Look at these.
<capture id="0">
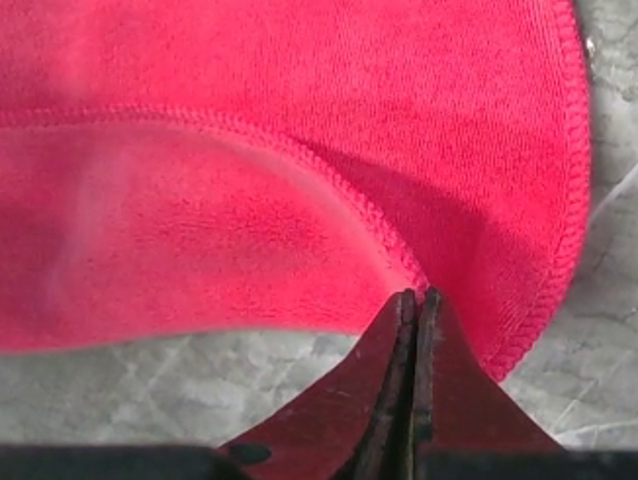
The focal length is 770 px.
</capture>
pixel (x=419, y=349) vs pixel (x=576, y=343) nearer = pixel (x=419, y=349)
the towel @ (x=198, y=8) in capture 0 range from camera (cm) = 25.9
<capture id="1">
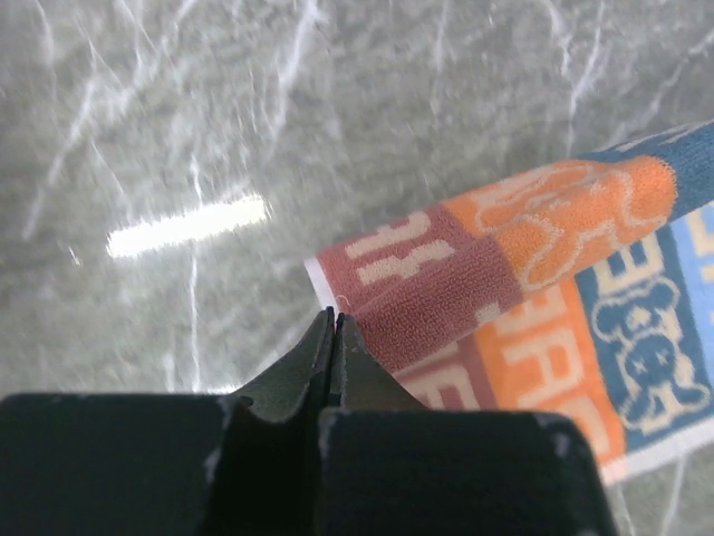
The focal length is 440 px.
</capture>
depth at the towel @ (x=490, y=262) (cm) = 15.5
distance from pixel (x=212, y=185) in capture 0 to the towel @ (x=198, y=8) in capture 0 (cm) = 6.0
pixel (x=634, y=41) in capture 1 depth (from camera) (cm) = 23.4
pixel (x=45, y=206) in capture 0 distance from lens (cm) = 27.7
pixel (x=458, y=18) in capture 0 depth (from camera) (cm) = 22.2
